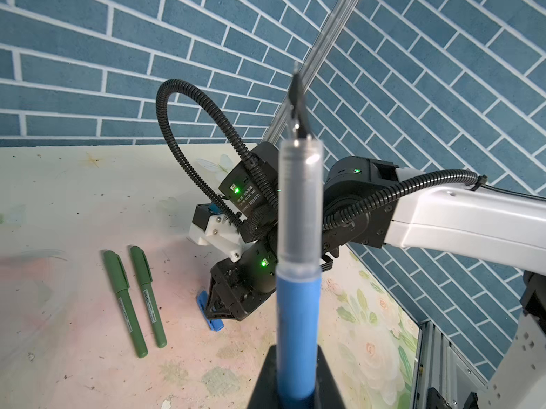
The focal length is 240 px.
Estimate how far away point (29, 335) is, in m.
0.238
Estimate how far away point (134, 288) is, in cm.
31.6
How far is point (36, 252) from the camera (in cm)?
28.2
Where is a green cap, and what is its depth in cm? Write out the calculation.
Pixel: (111, 259)
Opposite edges: (108, 250), (122, 289)
Size in the image = √((122 − 108)² + (289 − 250)²) = 41 px
Real size ≈ 5.7 cm
Distance from the camera = focal length × real size ÷ size in the image = 240 × 5.7 ÷ 41 = 33.4 cm
